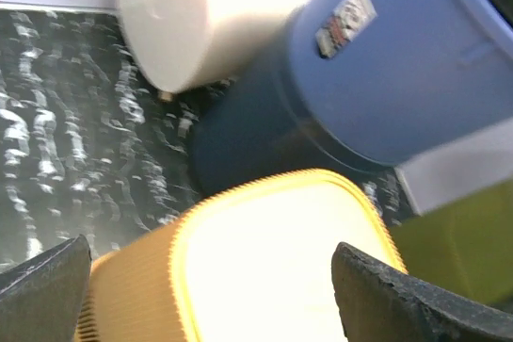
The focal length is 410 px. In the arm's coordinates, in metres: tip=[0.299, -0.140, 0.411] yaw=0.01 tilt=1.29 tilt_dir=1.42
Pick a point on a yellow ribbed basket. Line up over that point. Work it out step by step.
Yellow ribbed basket: at (208, 337)
Going straight down, the gripper lands at: (56, 319)
Error right in the image ≈ 0.053 m
Error up in the image ≈ -0.028 m
Image right, in the arm's axes = (cos(yaw), sin(yaw)) = (cos(0.01), sin(0.01)) = (1.000, 0.010)
Image up, in the arm's axes = (-sin(yaw), cos(yaw)) = (-0.010, 1.000)
Move = error right × image right + error up × image up = 0.053 × (1.000, 0.010) + (-0.028) × (-0.010, 1.000) = (0.053, -0.027) m
Goal = tip + move = (0.299, -0.140) + (0.053, -0.027) = (0.352, -0.167) m
Length of the move = √(0.053² + (-0.027)²) = 0.059 m
Lined up to begin with (within 0.02 m)? 0.059 ≥ 0.02, so no
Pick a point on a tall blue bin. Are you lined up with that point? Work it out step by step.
Tall blue bin: at (436, 73)
Going straight down, the gripper lands at: (56, 319)
Error right in the image ≈ 0.198 m
Error up in the image ≈ 0.160 m
Image right, in the arm's axes = (cos(yaw), sin(yaw)) = (cos(0.01), sin(0.01)) = (1.000, 0.010)
Image up, in the arm's axes = (-sin(yaw), cos(yaw)) = (-0.010, 1.000)
Move = error right × image right + error up × image up = 0.198 × (1.000, 0.010) + 0.160 × (-0.010, 1.000) = (0.196, 0.162) m
Goal = tip + move = (0.299, -0.140) + (0.196, 0.162) = (0.495, 0.022) m
Length of the move = √(0.196² + 0.162²) = 0.254 m
Lined up (within 0.02 m)? 0.254 ≥ 0.02, so no
